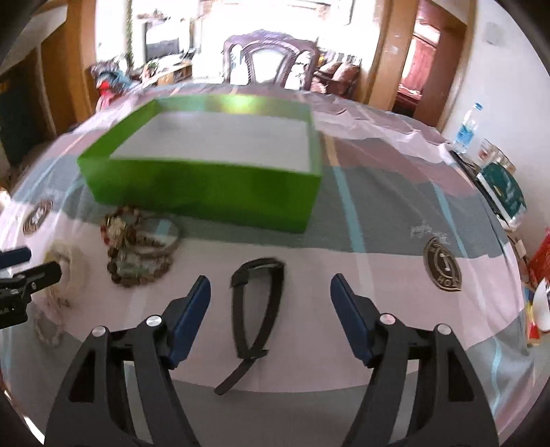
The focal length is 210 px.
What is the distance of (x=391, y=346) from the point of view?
5.6 cm

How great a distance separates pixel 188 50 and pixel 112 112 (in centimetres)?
521.3

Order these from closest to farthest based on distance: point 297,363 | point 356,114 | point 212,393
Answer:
point 212,393 < point 297,363 < point 356,114

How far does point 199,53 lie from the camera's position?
3.74 metres

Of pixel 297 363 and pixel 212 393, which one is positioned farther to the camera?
pixel 297 363

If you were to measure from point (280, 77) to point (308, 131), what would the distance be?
29.12 inches

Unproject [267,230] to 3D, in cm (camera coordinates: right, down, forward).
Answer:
(-0.5, 0.7, 21.6)

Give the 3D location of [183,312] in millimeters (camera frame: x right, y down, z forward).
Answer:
(-37, 37, 78)

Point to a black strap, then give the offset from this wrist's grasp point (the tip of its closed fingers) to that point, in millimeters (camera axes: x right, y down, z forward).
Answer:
[254,309], offset (-15, 33, 33)

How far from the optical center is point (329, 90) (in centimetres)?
210.1

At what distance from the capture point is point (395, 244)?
22.0 centimetres

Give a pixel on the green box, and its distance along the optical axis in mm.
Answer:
(206, 185), 178 mm

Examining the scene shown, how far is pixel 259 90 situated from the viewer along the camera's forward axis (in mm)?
556

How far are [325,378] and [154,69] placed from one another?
4.26 meters

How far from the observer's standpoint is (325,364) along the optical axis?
13.5 centimetres

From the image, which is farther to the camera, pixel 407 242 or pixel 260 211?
pixel 407 242

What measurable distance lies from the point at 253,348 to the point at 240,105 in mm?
331

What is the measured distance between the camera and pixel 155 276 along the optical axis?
166 mm

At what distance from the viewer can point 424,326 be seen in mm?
154
